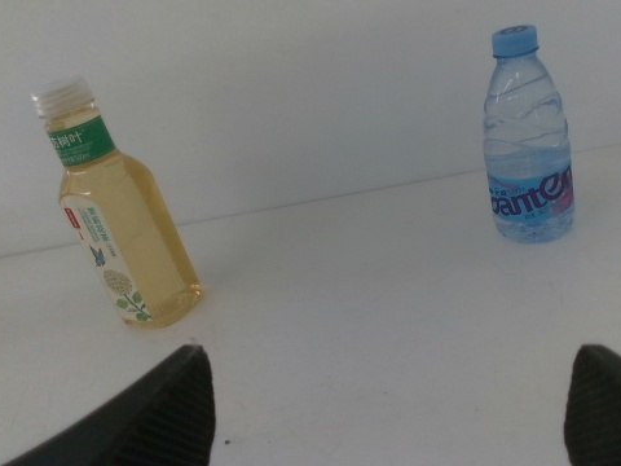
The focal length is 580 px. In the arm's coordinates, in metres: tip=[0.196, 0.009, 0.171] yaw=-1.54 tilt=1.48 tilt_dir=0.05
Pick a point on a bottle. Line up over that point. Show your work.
Bottle: pixel (114, 207)
Spot straight below the gripper: below the picture
Offset right in the picture: about -0.205 m
Offset up in the picture: about 0.312 m
Picture right, in the arm's axes = (cos(yaw), sin(yaw)) = (cos(-1.54), sin(-1.54)) = (0.031, -1.000)
Picture up, in the arm's axes = (-sin(yaw), cos(yaw)) = (1.000, 0.031)
Move = offset right * picture right + offset up * picture up = -0.205 * (0.031, -1.000) + 0.312 * (1.000, 0.031) = (0.306, 0.215) m
Goal = tip + move = (0.196, 0.009) + (0.306, 0.215) = (0.502, 0.224) m
Distance to move = sqrt(0.306^2 + 0.215^2) = 0.374 m
Lined up before moving (within 0.02 m)? 0.374 >= 0.02, so no
